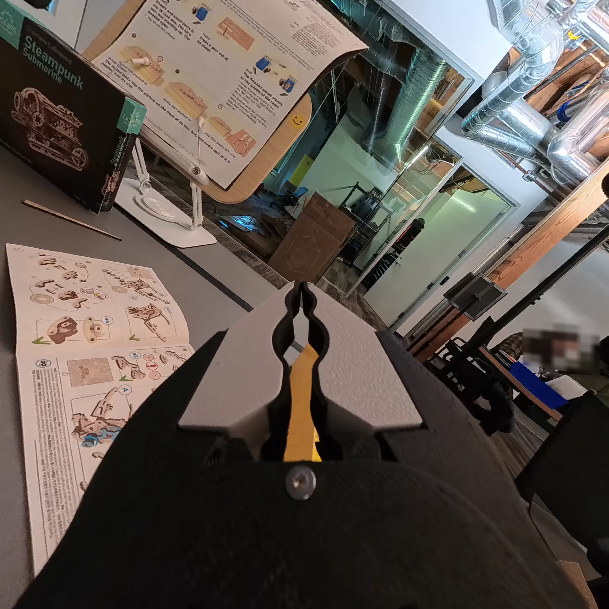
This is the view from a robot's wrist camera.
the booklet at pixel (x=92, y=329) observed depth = 0.241 m
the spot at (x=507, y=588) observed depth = 0.038 m
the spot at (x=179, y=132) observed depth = 0.406 m
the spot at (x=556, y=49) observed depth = 1.816 m
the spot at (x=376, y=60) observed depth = 3.471 m
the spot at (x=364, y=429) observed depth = 0.064 m
